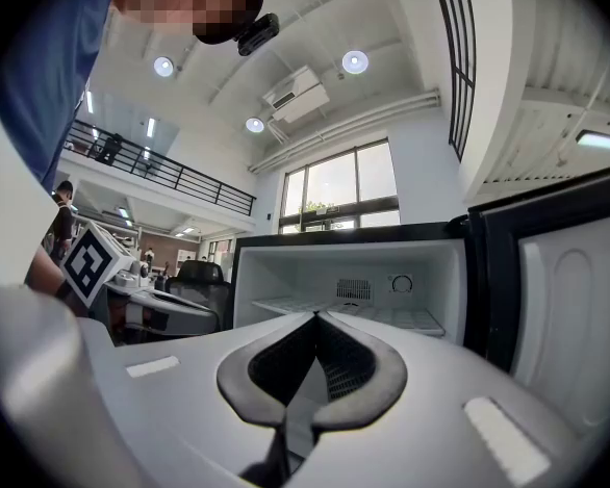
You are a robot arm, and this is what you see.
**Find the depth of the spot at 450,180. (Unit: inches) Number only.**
81.8

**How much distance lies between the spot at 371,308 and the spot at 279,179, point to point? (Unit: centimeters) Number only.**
536.8

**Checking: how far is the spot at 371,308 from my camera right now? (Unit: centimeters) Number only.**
33.5

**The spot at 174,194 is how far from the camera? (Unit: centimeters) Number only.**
350.4

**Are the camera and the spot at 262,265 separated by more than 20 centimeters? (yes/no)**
Yes.

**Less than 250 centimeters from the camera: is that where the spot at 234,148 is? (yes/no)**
No.

